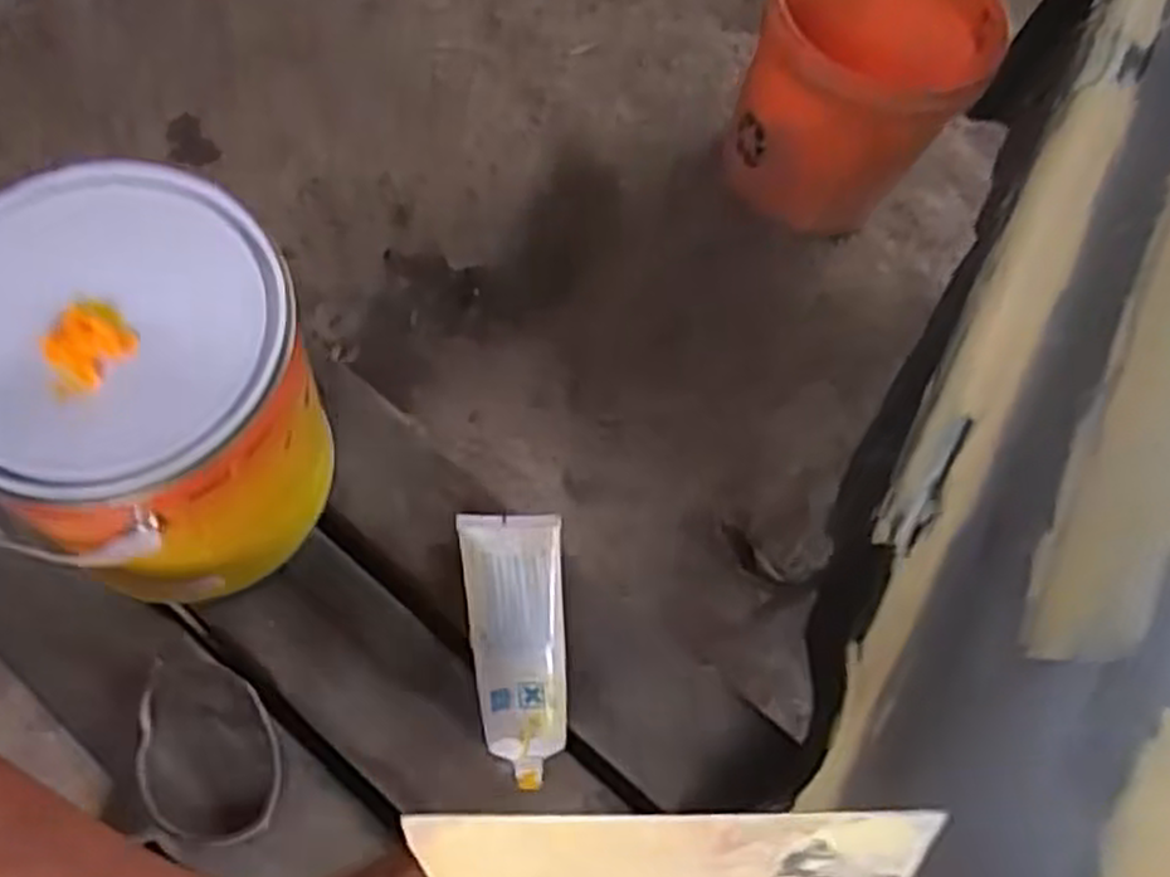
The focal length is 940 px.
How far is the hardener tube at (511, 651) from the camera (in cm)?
48.4
